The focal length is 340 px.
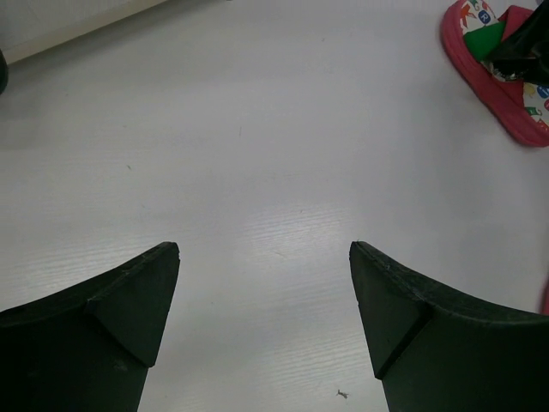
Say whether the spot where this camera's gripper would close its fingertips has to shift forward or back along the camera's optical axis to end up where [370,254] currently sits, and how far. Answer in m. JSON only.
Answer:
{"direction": "back", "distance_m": 0.027}

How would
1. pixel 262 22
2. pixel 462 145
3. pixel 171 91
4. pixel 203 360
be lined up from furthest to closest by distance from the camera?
pixel 462 145, pixel 262 22, pixel 171 91, pixel 203 360

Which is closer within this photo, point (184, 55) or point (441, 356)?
point (441, 356)

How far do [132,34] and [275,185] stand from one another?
0.787 feet

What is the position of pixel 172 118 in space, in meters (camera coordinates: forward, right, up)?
(0.372, -0.116, 0.102)

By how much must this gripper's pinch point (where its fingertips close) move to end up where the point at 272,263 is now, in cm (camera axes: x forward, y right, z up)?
(21.2, 0.1, -4.0)

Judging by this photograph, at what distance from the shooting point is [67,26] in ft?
0.975

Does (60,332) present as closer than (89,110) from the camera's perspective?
Yes

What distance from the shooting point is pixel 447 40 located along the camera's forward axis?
0.500m

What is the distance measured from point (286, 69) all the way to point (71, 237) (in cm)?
31.3

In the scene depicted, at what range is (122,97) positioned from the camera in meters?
0.362

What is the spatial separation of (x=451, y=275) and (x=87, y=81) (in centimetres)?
47.9

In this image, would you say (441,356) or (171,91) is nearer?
(441,356)

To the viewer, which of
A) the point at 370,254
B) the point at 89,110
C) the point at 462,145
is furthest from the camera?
the point at 462,145

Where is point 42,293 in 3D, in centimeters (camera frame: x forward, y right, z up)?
(29.9, -21.1, -7.5)

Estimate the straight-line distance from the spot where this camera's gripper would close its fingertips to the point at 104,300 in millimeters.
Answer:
74

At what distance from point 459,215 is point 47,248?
0.476m

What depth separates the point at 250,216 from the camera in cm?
36.8

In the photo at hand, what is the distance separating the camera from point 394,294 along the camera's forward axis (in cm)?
9.7

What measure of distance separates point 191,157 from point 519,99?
0.459 metres

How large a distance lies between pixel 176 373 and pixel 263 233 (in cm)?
16.1

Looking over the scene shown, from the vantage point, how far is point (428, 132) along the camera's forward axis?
464 millimetres

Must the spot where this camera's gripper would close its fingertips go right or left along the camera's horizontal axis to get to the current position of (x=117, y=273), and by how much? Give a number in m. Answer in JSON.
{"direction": "left", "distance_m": 0.044}

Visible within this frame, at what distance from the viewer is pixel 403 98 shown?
468mm

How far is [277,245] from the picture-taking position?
368 millimetres

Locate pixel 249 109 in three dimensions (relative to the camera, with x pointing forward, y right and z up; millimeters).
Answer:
(400, -33, 121)

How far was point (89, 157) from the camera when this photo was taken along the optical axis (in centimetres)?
33.8
